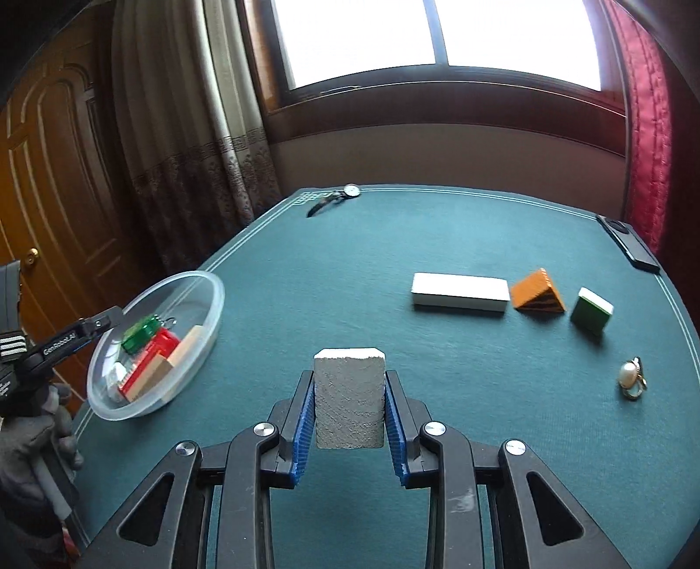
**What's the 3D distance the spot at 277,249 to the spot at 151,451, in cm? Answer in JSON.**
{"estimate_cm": 32.1}

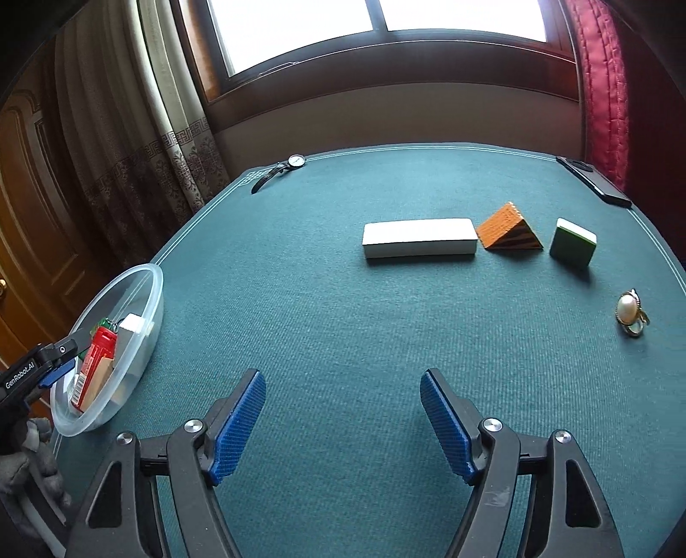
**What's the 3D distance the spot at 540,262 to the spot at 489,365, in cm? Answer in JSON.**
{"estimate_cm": 11.0}

